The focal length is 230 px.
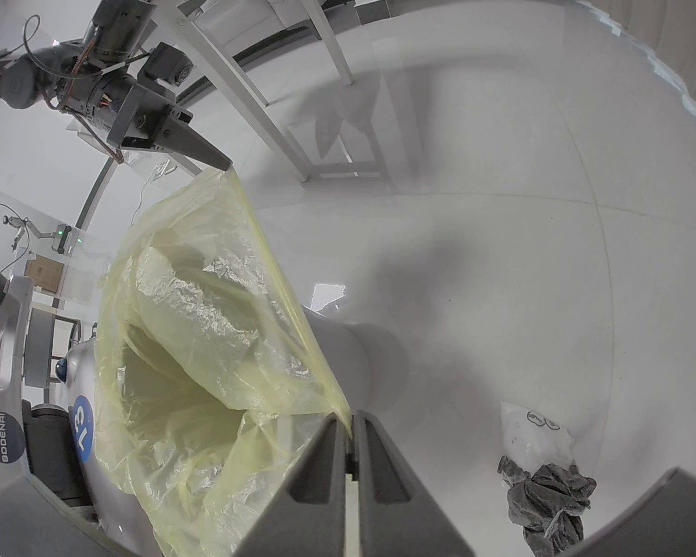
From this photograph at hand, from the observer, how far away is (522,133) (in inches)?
13.39

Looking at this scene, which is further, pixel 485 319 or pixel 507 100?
pixel 507 100

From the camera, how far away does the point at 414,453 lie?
0.852ft

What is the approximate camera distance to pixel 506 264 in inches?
11.53

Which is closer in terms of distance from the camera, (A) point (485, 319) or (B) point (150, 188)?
(A) point (485, 319)

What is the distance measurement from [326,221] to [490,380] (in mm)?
368

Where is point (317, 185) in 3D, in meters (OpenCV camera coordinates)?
(-0.063, -0.194, 0.469)

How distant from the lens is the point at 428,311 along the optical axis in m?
0.314

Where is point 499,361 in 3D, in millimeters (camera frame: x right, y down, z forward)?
(196, 105, 260)

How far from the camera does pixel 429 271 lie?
1.088ft

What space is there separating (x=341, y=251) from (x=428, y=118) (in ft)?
1.118

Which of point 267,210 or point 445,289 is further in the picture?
point 267,210

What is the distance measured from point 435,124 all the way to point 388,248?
0.295 metres

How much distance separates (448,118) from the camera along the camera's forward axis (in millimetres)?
408

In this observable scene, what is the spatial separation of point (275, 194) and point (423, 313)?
0.409 m

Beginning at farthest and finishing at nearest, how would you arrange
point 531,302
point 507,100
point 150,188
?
point 150,188 → point 507,100 → point 531,302

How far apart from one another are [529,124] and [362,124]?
35.3cm

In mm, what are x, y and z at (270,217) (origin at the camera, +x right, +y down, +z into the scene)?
(-169, -134, 491)

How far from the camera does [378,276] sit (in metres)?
0.359

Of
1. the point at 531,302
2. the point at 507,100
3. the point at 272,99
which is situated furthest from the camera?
the point at 272,99

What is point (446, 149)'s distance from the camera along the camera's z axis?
38.6 centimetres

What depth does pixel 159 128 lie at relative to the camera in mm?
145

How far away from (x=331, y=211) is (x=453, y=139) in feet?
0.896
